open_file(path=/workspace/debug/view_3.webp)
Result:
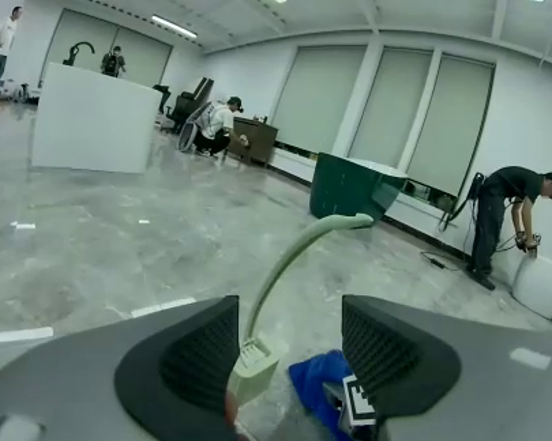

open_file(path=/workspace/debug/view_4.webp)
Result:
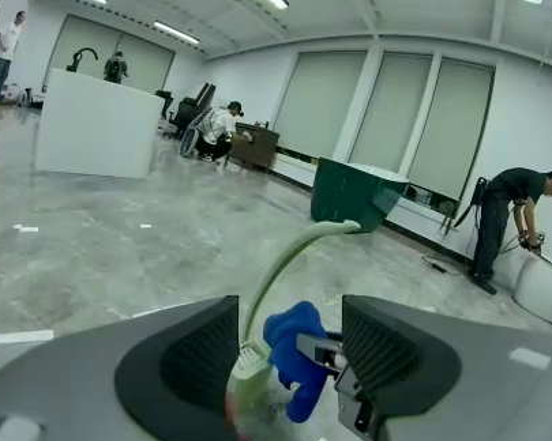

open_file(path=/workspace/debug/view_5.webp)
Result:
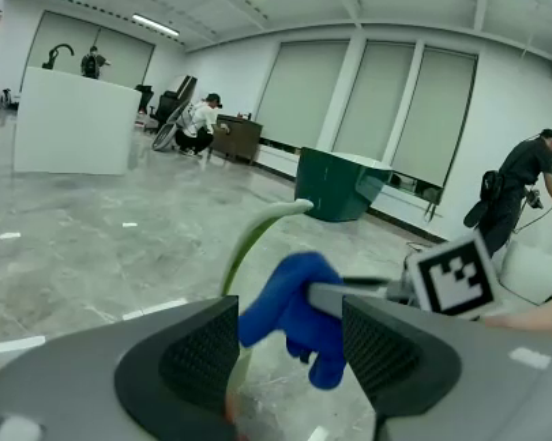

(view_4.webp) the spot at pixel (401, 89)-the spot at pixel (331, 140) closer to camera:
the spot at pixel (401, 89)
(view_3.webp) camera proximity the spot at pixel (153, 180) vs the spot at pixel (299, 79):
the spot at pixel (153, 180)
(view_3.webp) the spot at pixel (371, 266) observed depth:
1.05 m
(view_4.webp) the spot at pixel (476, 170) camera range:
1.76 m
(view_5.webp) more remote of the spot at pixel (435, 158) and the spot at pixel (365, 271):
the spot at pixel (435, 158)
